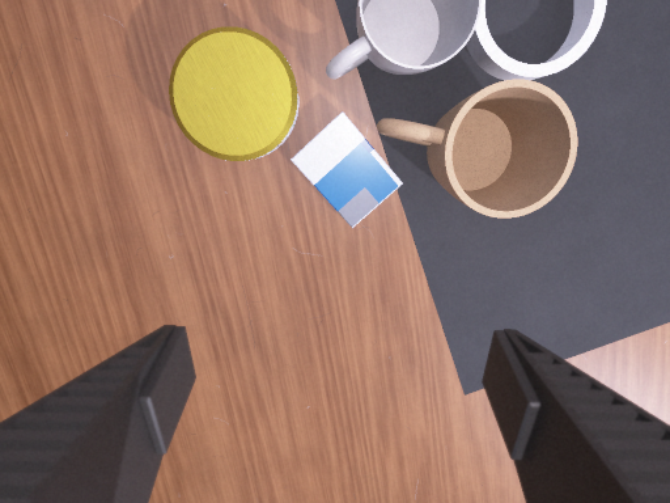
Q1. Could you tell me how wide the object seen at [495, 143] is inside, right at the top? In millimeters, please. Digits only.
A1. 75

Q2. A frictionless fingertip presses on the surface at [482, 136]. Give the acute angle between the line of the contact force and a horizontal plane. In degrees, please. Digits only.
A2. 90

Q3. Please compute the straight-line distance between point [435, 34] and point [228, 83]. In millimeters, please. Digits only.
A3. 152

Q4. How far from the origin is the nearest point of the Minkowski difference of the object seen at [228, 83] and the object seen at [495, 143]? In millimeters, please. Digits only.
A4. 55

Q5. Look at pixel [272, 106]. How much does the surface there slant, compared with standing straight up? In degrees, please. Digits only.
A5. 90

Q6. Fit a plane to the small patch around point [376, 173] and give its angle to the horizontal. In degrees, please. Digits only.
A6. 0

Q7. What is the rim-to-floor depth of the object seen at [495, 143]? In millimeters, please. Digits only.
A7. 65

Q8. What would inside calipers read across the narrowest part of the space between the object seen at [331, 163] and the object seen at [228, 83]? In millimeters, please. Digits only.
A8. 13

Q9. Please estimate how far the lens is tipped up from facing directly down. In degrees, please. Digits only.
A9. 14

